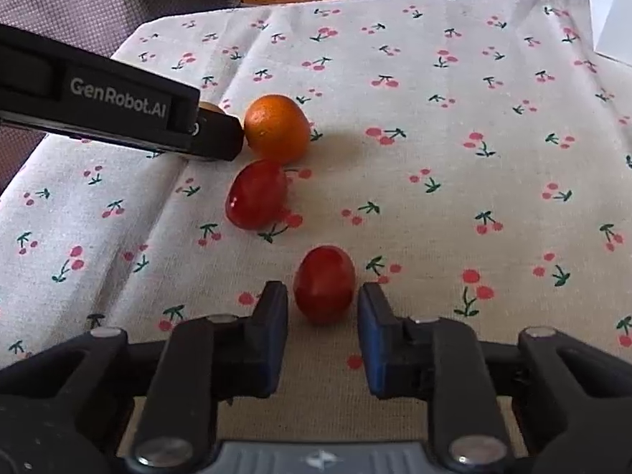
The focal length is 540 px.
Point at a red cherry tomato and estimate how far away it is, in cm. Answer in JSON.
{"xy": [325, 277], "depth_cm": 16.5}
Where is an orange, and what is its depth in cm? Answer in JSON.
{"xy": [277, 129], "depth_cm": 22.0}
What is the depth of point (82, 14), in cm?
43.8
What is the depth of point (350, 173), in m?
0.225
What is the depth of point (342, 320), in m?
0.170
